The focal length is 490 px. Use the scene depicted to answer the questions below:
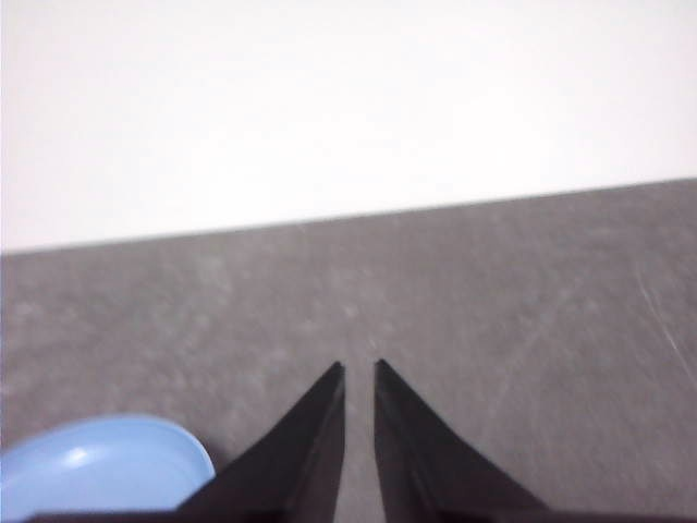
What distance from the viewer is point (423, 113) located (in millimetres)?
694

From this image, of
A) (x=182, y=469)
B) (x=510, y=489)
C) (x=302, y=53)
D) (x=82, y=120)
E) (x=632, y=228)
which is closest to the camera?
(x=510, y=489)

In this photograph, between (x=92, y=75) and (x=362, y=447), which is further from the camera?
(x=92, y=75)

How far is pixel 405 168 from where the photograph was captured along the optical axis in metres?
0.73

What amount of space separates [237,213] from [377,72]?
0.30 metres

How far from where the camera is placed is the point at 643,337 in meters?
0.41

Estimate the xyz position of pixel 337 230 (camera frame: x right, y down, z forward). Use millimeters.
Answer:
(-30, -43, 722)

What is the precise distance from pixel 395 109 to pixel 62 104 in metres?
0.47

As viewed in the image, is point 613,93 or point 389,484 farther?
point 613,93

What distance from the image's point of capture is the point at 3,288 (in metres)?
0.67

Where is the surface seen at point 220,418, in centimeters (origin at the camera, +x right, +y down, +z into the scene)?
(-10.7, 12.4, 38.5)

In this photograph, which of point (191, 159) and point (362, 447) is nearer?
point (362, 447)

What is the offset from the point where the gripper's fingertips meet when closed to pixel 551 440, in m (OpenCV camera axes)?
(0.128, 0.090, 0.204)

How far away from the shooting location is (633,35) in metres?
0.64

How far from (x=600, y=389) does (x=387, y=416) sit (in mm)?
327

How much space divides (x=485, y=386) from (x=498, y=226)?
0.33m

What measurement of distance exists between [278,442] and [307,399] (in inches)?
0.69

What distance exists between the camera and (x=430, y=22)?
0.64m

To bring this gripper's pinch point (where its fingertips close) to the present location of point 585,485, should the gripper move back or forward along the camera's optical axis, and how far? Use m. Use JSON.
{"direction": "forward", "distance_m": 0.171}

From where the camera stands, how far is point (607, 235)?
596 millimetres

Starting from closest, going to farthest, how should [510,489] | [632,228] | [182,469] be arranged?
[510,489], [182,469], [632,228]

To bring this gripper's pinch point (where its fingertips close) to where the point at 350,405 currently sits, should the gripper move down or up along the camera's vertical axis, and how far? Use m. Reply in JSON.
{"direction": "down", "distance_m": 0.083}

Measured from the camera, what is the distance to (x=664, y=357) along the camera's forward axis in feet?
1.27

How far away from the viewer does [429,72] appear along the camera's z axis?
66.8 cm

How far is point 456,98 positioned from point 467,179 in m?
0.12

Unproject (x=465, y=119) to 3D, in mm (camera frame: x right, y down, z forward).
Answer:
(153, -198, 694)

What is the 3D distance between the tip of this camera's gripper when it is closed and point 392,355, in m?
0.31
